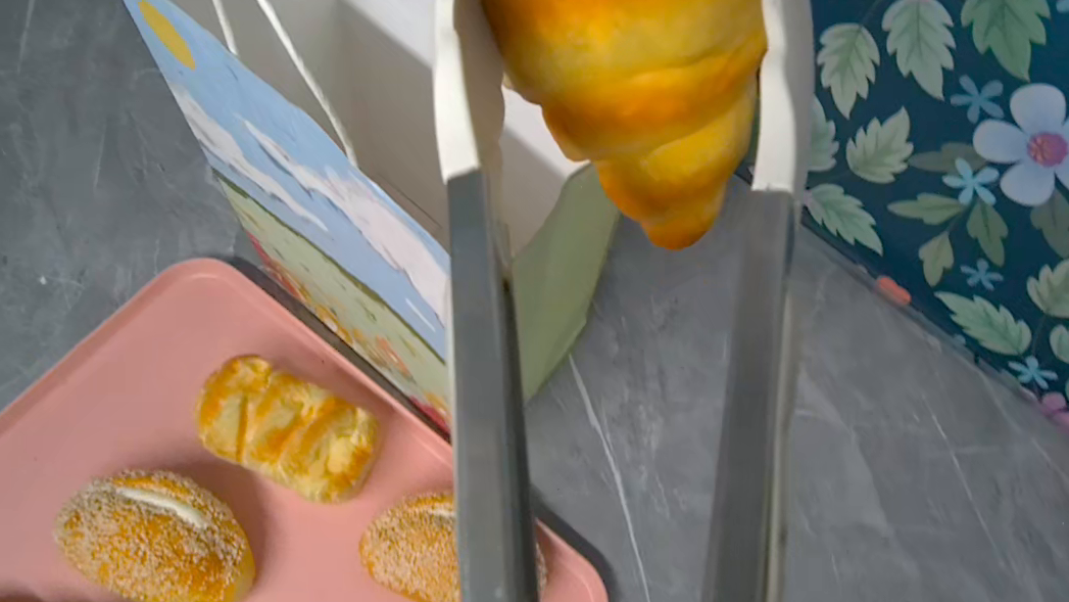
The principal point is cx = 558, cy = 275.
Input: Suppose the camera sits at the origin with axes x right, y down, z forward. Where, in cm, is the roll?
Output: (-25.3, 14.1, 37.9)
